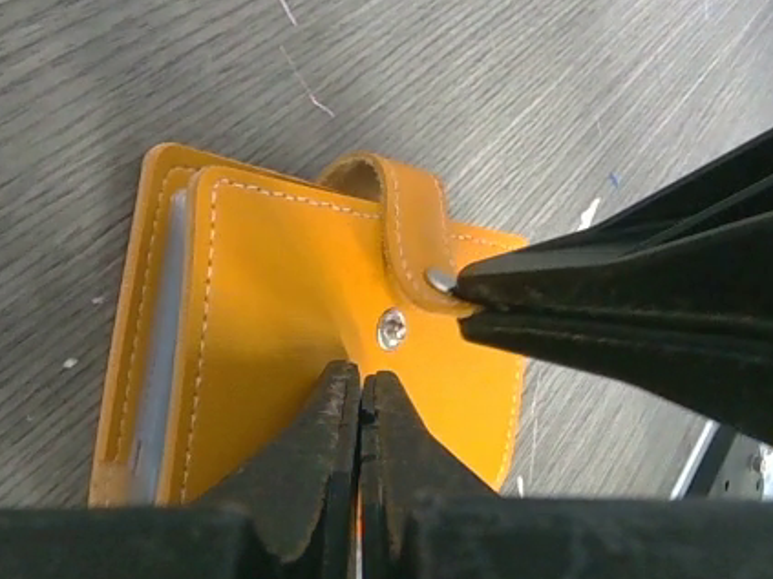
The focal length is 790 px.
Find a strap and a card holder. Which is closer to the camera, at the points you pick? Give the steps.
Strap: pixel (366, 176), depth ≈ 16.9 cm
Card holder: pixel (285, 273), depth ≈ 13.7 cm
Depths: 13.7 < 16.9
Answer: card holder
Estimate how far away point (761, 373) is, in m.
0.109
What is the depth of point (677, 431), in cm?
35.6
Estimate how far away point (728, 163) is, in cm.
14.7
